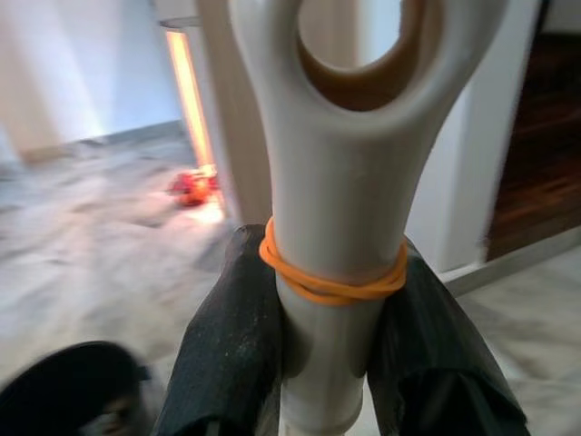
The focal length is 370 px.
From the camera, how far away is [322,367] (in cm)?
7.2

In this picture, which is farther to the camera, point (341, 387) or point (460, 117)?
point (460, 117)

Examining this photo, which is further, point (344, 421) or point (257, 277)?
point (344, 421)

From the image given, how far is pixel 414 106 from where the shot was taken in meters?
0.06

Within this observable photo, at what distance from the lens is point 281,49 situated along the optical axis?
5.8cm

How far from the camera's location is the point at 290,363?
2.93 inches

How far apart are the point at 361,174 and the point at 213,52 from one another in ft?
3.24

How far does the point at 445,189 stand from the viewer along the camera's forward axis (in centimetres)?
89.1

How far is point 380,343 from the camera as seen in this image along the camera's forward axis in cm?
7.1

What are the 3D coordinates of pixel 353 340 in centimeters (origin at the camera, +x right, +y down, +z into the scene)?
(1.1, 2.3, 6.7)

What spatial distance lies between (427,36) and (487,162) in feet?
3.03

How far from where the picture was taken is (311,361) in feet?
0.23

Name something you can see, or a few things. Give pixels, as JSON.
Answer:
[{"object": "orange rubber band", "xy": [336, 290]}]

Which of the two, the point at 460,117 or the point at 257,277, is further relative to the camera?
the point at 460,117

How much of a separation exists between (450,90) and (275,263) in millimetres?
42

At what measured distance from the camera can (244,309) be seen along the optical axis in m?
0.06

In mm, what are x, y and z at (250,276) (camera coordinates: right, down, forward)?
(-8, 11, 68)

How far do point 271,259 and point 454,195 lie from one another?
0.91 m
